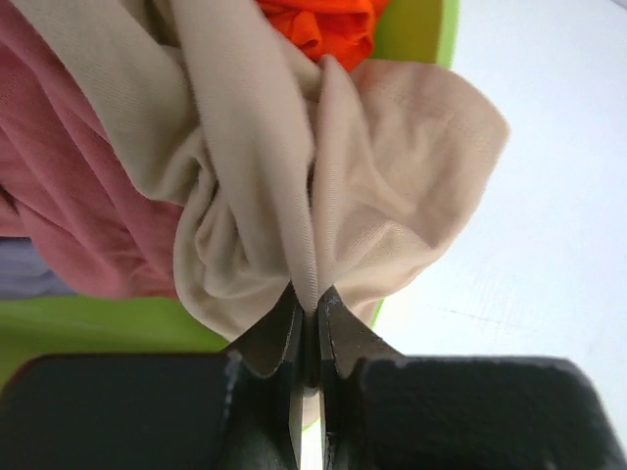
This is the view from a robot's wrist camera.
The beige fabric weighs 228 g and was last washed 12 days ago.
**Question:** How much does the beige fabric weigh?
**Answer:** 228 g

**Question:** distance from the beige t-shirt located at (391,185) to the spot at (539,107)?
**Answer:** 19.4cm

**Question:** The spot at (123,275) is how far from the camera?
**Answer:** 16.8cm

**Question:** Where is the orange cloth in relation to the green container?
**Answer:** In the green container

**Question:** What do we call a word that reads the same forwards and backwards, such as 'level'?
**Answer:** A word that reads the same in both directions is called a palindrome.

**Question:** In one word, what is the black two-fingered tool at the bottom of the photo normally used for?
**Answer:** Gripping

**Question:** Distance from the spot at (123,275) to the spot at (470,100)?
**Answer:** 16.4cm

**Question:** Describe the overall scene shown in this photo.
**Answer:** A black two-fingered gripper is pinching a piece of beige fabric. The fabric hangs over the edge of a bright green container that also holds reddish-pink, orange and greyish-purple cloth. A plain white surface lies to the right.

